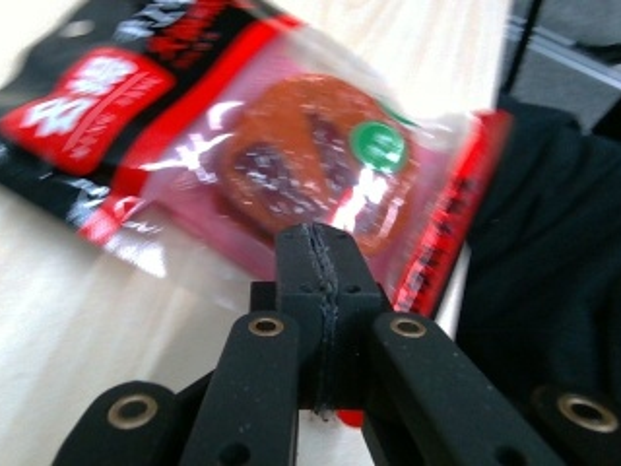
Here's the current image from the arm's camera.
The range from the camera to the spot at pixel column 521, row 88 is 106.1cm.
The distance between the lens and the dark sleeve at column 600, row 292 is 21.7cm.
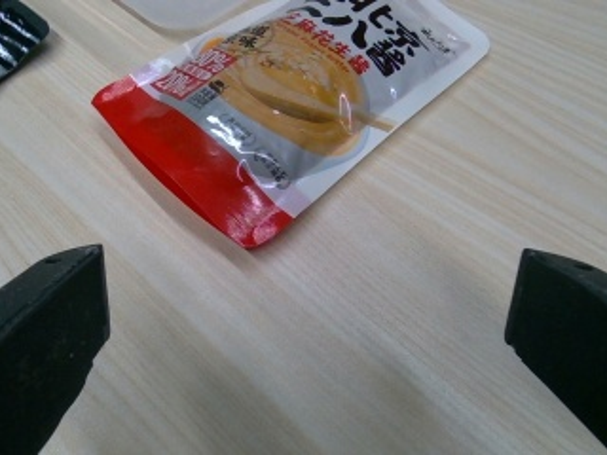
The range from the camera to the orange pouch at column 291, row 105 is 15.4cm.
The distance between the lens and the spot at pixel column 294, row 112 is 15.4cm.
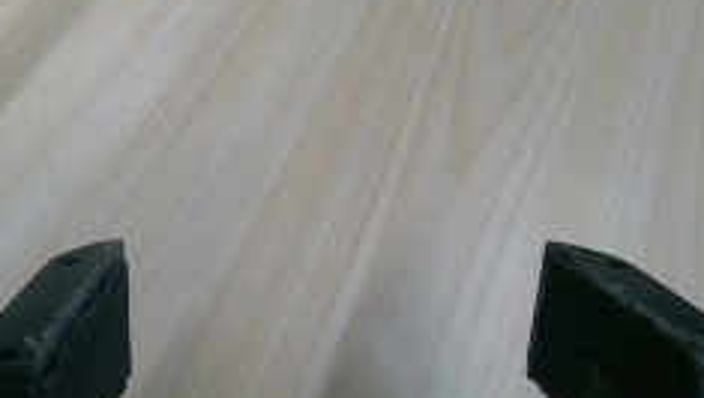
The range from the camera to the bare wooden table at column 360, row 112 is 15.9cm.
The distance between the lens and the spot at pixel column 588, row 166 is 17.1cm.
